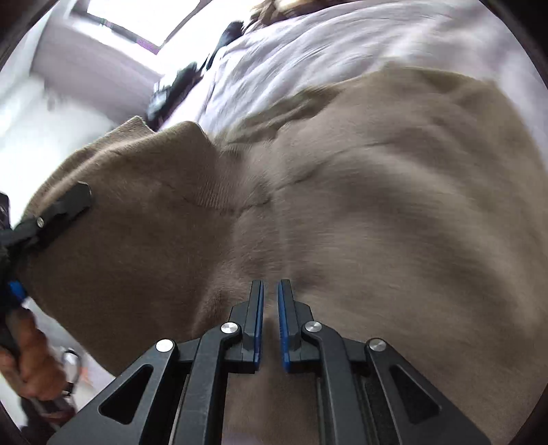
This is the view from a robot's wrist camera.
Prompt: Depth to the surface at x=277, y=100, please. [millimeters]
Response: 214 millimeters

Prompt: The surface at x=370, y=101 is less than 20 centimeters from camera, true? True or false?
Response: true

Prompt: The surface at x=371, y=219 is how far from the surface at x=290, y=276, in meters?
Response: 0.059 meters

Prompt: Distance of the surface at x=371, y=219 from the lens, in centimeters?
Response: 10.5 centimeters

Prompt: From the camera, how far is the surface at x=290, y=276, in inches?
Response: 5.0 inches

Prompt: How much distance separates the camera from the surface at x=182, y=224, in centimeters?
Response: 16.4 centimeters

